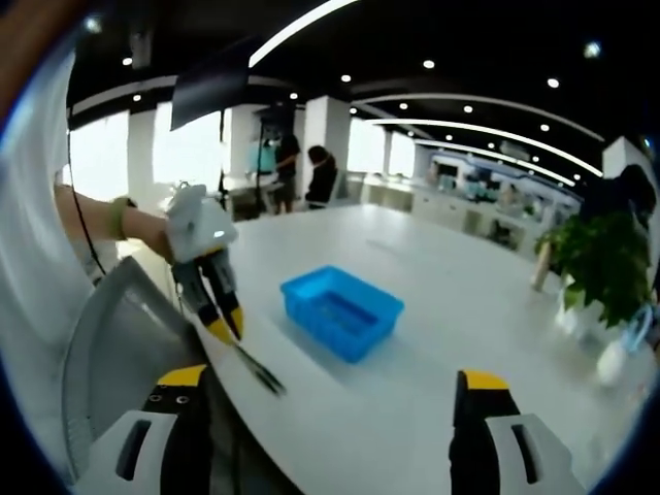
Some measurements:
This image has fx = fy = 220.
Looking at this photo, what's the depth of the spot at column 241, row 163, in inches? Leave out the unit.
143.8

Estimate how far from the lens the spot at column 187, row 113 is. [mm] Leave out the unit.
686

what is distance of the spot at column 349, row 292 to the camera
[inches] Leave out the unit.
15.7

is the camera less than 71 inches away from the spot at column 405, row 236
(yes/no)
yes

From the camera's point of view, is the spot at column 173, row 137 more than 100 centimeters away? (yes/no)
yes

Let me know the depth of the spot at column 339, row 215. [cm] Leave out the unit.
103.9

